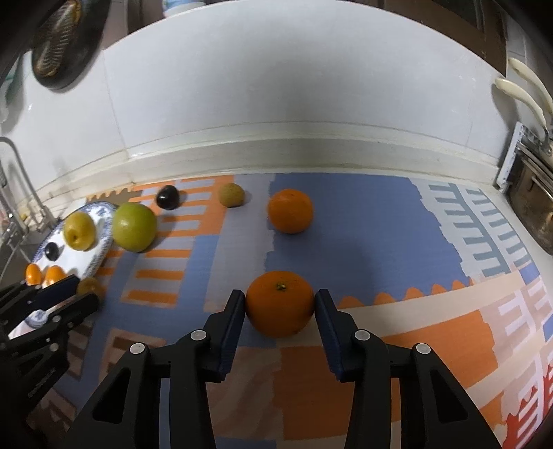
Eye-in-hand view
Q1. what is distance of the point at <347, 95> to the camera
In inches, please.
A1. I'd estimate 8.7 in.

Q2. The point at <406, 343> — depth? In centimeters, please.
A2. Roughly 11.4 cm.

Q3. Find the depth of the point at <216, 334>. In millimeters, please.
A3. The depth is 76 mm.

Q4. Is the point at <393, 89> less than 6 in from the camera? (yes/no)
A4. No.

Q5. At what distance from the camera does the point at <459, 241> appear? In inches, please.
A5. The camera is 6.8 in from the point at <459, 241>.

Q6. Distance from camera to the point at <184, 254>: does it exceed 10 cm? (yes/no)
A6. Yes.

